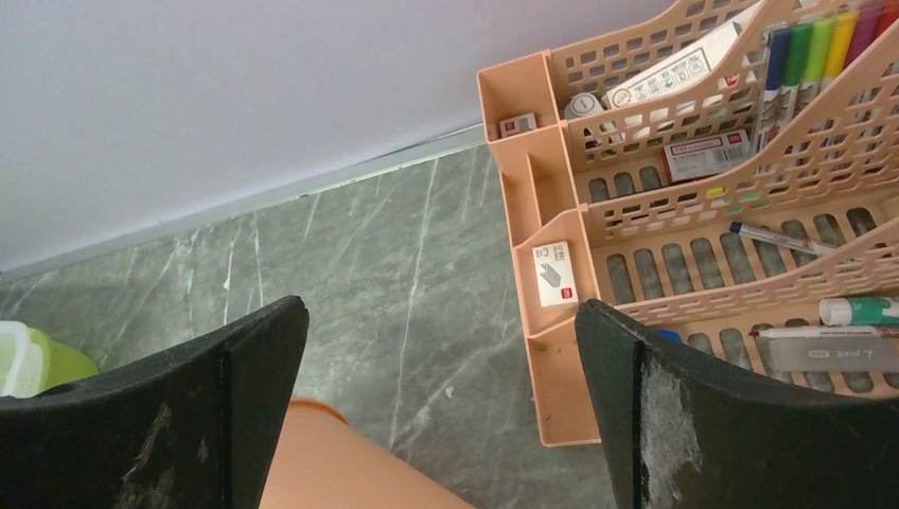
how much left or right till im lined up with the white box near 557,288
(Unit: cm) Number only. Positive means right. 8.7
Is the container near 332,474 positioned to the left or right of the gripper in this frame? left
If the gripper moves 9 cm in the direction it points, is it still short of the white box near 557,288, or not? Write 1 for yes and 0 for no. 1
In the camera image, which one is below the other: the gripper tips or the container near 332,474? the container near 332,474
